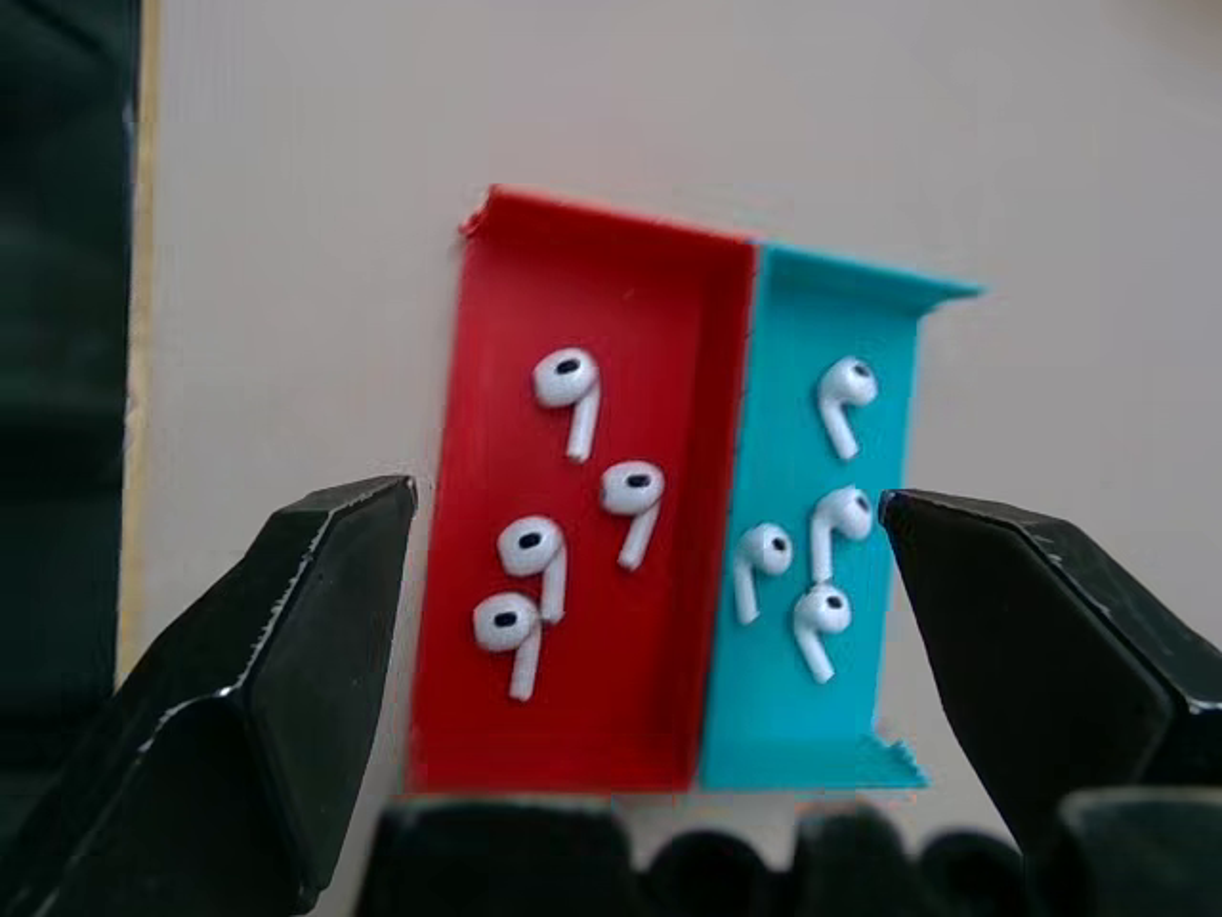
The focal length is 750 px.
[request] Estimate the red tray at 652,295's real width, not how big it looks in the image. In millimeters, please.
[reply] 79
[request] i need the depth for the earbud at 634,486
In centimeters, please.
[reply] 21.5
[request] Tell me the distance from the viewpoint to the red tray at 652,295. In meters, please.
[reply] 0.221
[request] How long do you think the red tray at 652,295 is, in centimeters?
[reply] 15.2
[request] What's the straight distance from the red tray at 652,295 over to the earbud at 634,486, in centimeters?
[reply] 5.6
